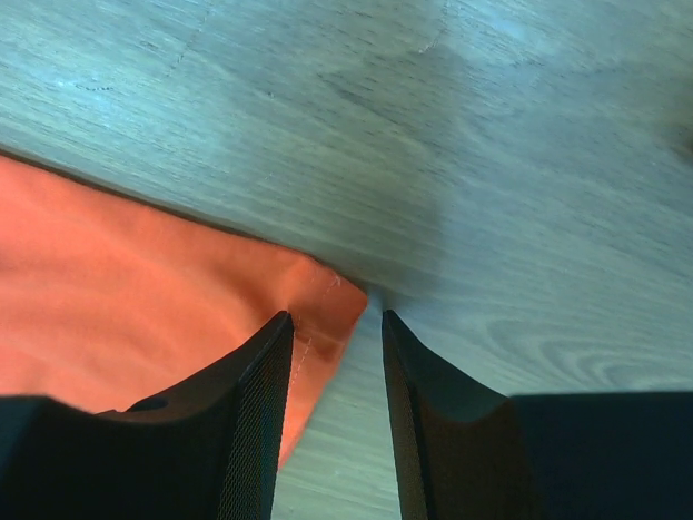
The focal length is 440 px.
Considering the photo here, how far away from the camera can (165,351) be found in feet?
0.552

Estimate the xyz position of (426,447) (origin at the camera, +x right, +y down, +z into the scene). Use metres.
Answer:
(0.011, 0.026, 0.061)

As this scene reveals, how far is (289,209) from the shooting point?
135 mm

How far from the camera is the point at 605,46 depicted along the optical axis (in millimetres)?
108

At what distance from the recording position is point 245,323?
0.521 ft

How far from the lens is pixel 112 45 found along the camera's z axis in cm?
11.3

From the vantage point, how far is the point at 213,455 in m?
0.067

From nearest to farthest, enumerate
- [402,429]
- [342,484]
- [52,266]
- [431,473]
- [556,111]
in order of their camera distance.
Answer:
[431,473] → [402,429] → [556,111] → [52,266] → [342,484]

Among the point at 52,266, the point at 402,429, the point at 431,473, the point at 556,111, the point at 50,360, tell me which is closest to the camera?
the point at 431,473

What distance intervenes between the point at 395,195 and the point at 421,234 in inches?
0.61

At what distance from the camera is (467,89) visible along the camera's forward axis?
11.5 centimetres

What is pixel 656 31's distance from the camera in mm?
105

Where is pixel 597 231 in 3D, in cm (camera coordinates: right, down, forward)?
(7.7, -0.9, 13.4)

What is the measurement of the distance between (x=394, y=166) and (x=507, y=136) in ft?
0.105

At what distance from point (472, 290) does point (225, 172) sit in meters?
0.088

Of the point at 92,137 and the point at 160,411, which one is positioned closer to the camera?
the point at 160,411

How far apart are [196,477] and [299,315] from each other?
9.4 cm

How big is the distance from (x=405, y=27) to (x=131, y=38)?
0.070m

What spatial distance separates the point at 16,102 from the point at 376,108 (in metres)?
0.100

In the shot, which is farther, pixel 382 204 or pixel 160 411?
pixel 382 204

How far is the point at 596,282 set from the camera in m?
0.143

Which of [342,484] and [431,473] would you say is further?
[342,484]

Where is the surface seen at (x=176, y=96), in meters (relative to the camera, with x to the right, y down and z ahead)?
(-0.046, -0.044, 0.119)
